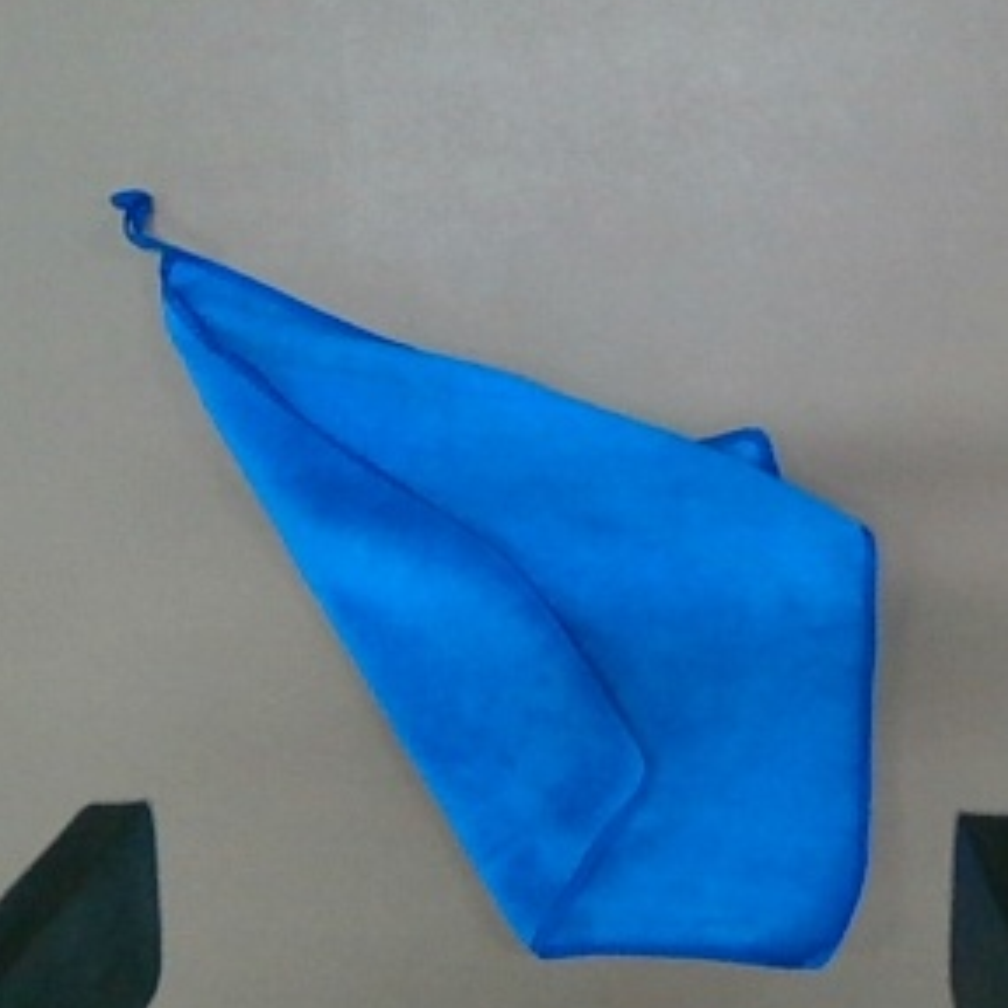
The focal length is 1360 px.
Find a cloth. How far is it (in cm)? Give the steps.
Location: (603, 624)
Edges: (350, 649), (713, 437)
Size in the image = sqrt((713 - 350)^2 + (649 - 437)^2) = 420 px
Actual size ≈ 17.3 cm
Depth = focal length * actual size / size in the image = 1360 * 17.3 / 420 = 56.0 cm
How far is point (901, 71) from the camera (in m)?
0.54
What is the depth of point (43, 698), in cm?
56.8
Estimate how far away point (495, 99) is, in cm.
54.4
